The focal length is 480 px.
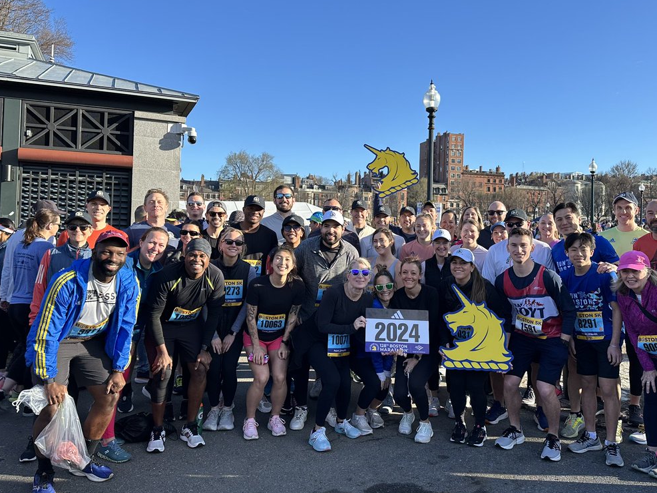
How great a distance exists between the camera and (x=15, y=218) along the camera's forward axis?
35.9 ft

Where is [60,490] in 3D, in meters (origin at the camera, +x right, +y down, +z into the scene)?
(-2.12, 1.92, 3.99)

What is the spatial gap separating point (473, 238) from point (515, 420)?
2266 millimetres

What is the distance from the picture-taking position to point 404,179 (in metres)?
10.6

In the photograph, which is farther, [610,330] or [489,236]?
[489,236]

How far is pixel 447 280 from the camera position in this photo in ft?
17.1

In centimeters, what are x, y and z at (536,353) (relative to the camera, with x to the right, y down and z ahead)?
(211, 108, 482)

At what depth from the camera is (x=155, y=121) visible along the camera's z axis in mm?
11799

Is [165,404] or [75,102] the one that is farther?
[75,102]

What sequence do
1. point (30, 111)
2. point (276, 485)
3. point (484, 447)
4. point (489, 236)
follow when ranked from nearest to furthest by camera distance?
1. point (276, 485)
2. point (484, 447)
3. point (489, 236)
4. point (30, 111)

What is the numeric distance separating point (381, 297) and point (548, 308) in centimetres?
169

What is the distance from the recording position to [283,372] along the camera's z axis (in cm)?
521

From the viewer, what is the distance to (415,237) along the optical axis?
7824 millimetres

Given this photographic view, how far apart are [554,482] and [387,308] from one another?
2.12 meters

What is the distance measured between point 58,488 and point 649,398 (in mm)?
5070

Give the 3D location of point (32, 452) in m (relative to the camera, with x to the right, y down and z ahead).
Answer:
(-2.59, 1.80, 4.41)

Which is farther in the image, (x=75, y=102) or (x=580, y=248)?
(x=75, y=102)

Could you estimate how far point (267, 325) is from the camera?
5191 mm

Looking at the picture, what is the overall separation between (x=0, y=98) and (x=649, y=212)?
12751mm

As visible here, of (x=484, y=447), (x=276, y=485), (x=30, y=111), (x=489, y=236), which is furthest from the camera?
(x=30, y=111)

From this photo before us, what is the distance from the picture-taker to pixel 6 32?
14947 mm

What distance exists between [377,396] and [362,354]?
1.53 ft

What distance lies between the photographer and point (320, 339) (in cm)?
527
